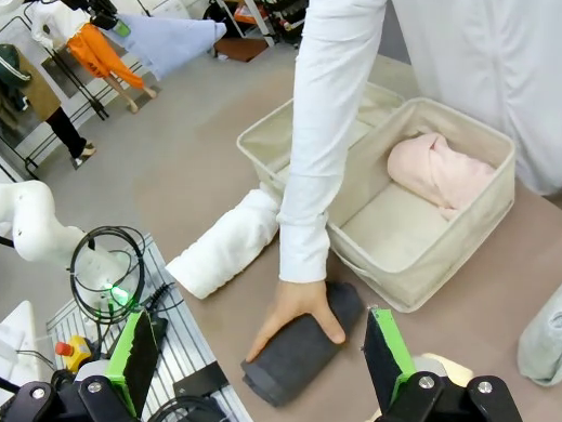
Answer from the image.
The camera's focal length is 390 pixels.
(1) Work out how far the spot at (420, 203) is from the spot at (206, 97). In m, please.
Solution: 2.78m.
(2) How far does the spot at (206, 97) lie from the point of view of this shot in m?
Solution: 3.14m.
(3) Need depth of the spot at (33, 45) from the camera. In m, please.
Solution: 3.28m.
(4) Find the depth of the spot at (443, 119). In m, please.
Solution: 0.62m.
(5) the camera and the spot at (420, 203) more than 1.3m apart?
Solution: Nope.
